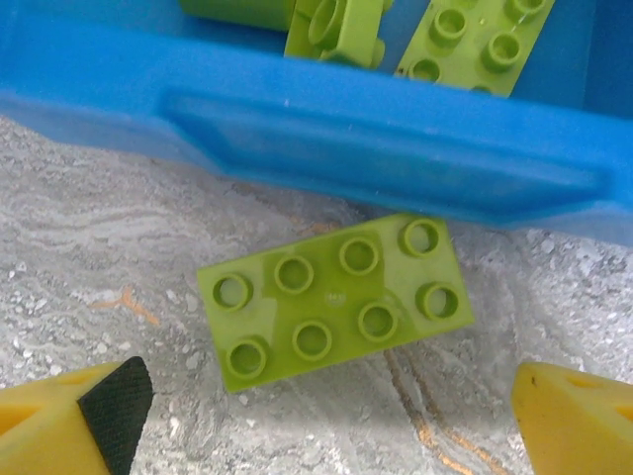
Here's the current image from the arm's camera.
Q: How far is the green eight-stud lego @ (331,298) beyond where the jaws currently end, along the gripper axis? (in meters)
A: approx. 0.011 m
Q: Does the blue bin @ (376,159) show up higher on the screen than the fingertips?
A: yes
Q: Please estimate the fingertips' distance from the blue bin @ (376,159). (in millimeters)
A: approx. 55 mm
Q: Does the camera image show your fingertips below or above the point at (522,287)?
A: below
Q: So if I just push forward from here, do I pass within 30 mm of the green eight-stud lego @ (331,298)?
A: yes
